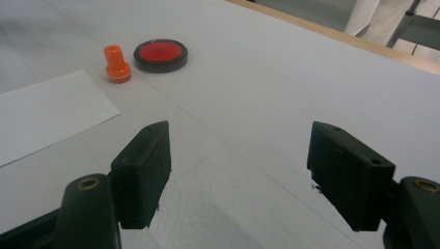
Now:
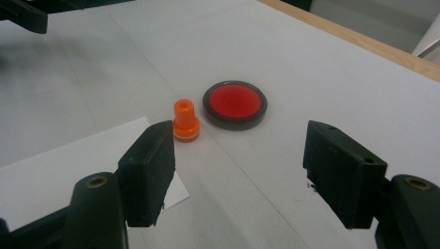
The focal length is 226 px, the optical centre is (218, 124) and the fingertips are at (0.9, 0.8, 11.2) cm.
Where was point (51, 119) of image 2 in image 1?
out of view
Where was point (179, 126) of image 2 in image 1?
[110, 68]
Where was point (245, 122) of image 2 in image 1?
[169, 65]
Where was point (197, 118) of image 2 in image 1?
[127, 64]
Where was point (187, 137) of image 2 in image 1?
[119, 77]
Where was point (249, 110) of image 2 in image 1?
[172, 56]
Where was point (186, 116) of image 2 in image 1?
[115, 57]
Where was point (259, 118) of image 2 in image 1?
[182, 62]
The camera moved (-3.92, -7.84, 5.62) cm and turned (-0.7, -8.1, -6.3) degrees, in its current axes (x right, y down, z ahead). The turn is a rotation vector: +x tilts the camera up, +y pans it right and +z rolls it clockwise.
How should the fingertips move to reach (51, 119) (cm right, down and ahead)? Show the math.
In image 1: out of view, so can't triangulate
Estimated depth ≈ 23.3 cm
Right of the camera ≈ -17.5 cm
Down from the camera ≈ -0.5 cm
Offset = (right, down, depth) − fingertips = (-17.5, -0.5, 23.3) − (0.9, 0.8, 11.2) = (-18.4, -1.3, 12.1) cm
Would the fingertips close on that exact spot? no
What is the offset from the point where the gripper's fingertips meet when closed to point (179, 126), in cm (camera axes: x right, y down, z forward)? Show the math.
In image 1: (110, 68)
Lens distortion: small
Without the rotation = (110, 68) rotated by (0.7, 8.1, 6.3) degrees = (153, 59)
Parallax in y = 59 − 126 = -67 px
Pixels from centre = 59 − 124 = -65 px
Depth = (focal length × move down − pixels from centre × move ahead) ÷ parallax = (226 × (-7.84) − (-65) × 5.62) ÷ (-67) = (-1771.84 − (-365.3)) ÷ (-67) = -1406.54 ÷ (-67) = 21.0 cm
Right of the camera = (x − centre x) × depth ÷ focal length = (179 − 218) × 21.0 ÷ 226 = -3.6 cm
Down from the camera = (y − centre y) × depth ÷ focal length = (126 − 124) × 21.0 ÷ 226 = 0.2 cm
Offset = (right, down, depth) − fingertips = (-3.6, 0.2, 21.0) − (0.9, 0.8, 11.2) = (-4.5, -0.6, 9.8) cm
Would the fingertips close on that exact spot? no
